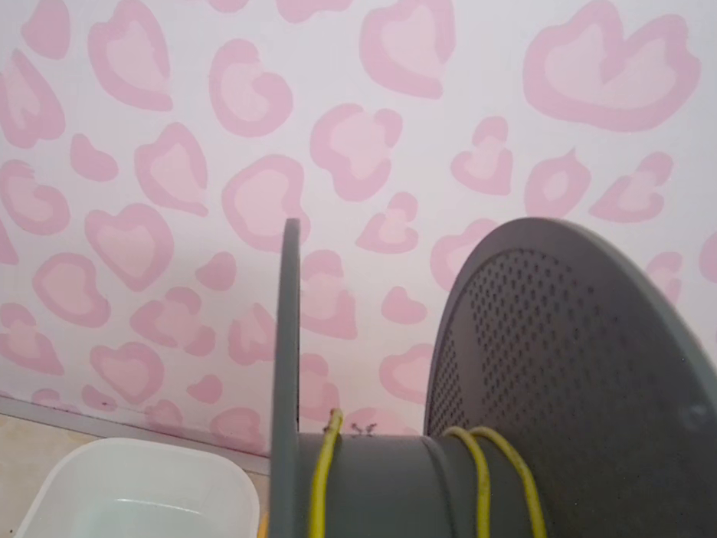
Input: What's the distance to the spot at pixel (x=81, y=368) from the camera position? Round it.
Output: 0.46m.
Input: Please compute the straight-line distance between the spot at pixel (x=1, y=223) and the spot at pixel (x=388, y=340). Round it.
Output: 0.34m.
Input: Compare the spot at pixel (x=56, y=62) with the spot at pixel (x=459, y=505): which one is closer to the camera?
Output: The spot at pixel (x=459, y=505).
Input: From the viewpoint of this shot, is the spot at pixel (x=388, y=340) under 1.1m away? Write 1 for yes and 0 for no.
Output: 1
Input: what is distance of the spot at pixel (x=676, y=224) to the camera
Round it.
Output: 0.40m.
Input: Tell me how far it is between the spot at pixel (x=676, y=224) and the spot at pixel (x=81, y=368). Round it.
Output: 0.51m.
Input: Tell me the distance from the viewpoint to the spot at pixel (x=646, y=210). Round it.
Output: 0.40m.
